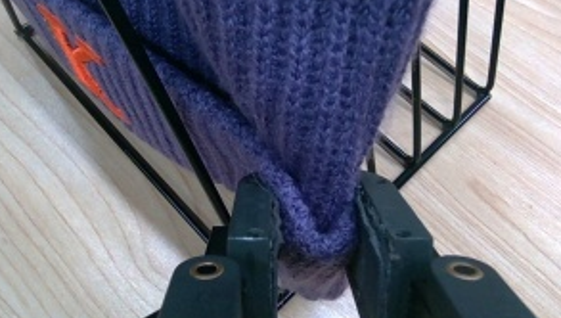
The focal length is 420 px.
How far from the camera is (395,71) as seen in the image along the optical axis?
6.8 cm

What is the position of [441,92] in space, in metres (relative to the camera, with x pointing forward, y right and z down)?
(0.221, 0.085, -0.035)

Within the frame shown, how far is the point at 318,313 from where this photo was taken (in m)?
0.17

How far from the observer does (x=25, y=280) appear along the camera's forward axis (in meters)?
0.16

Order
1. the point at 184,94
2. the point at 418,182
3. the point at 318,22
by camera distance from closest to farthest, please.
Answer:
the point at 318,22, the point at 184,94, the point at 418,182

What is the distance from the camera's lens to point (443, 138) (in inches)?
8.10

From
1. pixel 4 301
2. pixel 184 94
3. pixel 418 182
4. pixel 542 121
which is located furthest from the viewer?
pixel 542 121

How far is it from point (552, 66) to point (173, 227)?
224 millimetres

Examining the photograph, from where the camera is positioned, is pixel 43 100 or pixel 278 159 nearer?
pixel 278 159

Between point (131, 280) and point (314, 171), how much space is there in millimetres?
119

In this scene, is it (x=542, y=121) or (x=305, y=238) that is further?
(x=542, y=121)

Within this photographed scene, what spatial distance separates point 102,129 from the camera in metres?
0.20

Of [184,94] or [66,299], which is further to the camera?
[66,299]

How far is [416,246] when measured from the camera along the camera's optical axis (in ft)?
0.23

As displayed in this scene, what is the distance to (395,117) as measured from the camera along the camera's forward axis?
212 mm

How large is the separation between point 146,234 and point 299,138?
12.1 centimetres

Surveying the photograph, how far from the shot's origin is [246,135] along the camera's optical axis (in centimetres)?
8.4

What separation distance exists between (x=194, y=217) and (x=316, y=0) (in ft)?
0.44

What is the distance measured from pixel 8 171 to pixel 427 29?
0.23 metres

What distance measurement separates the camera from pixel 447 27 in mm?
243

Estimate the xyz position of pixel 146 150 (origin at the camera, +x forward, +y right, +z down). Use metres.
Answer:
(0.193, -0.062, -0.004)

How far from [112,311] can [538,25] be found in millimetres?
276

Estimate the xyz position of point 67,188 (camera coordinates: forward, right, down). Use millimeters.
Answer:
(181, -93, 13)
